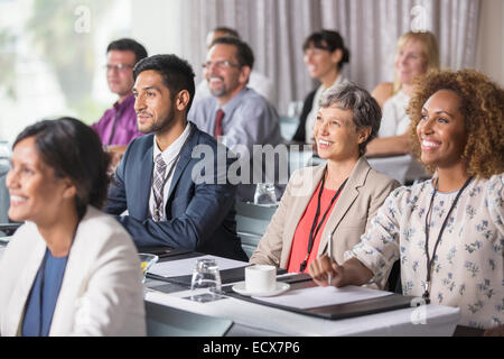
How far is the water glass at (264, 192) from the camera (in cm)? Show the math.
Edges: (253, 197), (276, 197)
True size ≈ 11.0 cm
Size in pixels = 276 − 253 = 23 px
Focal length ≈ 830 px
Depth = focal length × true size / size in pixels = 830 × 11.0 / 23 = 397.0 cm
